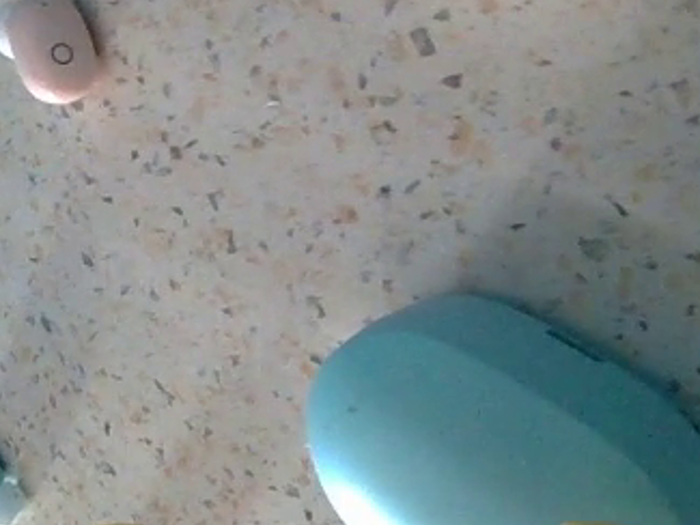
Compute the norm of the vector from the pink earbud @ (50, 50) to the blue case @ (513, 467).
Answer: 4.5 inches
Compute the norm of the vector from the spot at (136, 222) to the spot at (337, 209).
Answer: 2.0 inches
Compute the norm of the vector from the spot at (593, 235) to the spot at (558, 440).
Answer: 1.2 inches
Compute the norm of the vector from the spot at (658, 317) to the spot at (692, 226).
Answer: 0.6 inches
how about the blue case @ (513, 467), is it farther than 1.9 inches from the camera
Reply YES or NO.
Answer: YES
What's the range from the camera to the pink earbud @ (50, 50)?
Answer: 6.3 inches
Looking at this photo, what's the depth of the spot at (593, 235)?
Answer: 4.8 inches
